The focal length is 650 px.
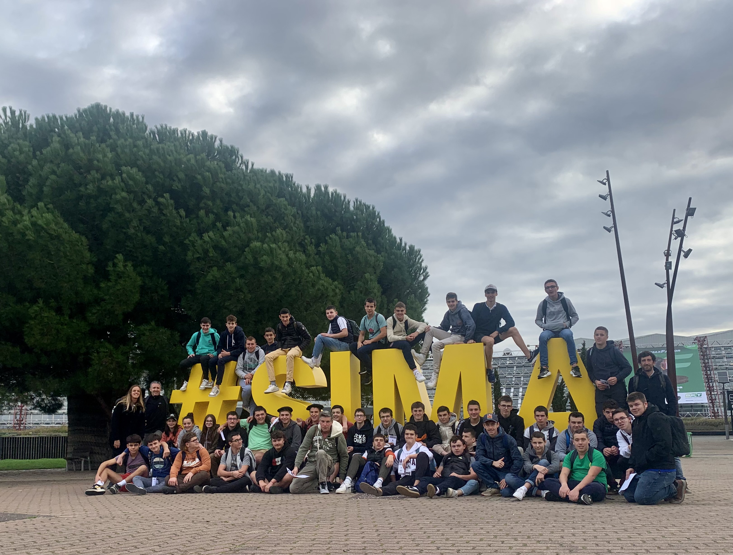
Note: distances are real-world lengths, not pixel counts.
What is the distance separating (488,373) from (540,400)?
105cm

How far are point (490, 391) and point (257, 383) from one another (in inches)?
195

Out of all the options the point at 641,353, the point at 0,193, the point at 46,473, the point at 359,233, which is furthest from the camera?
the point at 359,233

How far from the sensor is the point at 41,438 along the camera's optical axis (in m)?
28.4

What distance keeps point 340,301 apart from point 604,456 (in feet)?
40.4

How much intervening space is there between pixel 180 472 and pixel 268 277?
717 centimetres

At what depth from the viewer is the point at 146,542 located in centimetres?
600

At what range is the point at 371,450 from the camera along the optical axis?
10.9 meters

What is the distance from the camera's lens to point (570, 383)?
37.4ft

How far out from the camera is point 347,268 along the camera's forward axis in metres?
21.3

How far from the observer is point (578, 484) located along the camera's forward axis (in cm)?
862

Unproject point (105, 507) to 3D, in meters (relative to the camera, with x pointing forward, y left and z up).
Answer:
(9.27, 3.71, -3.26)

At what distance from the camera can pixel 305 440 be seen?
10.8 meters

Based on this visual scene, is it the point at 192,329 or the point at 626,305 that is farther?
the point at 626,305

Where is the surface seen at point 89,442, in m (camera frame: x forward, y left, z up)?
(19.12, 8.12, -4.85)

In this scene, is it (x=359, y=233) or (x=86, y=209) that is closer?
(x=86, y=209)

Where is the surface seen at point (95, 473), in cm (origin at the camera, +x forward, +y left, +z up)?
(1881, 781, -564)

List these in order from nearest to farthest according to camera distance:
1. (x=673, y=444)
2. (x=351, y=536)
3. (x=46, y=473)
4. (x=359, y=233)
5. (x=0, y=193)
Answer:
(x=351, y=536) → (x=673, y=444) → (x=0, y=193) → (x=46, y=473) → (x=359, y=233)

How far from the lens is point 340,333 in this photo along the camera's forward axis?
1335 cm

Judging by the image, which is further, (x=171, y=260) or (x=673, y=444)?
(x=171, y=260)

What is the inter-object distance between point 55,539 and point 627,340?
6393cm

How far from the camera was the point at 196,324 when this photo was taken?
18328 millimetres

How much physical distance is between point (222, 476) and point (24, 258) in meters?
8.05
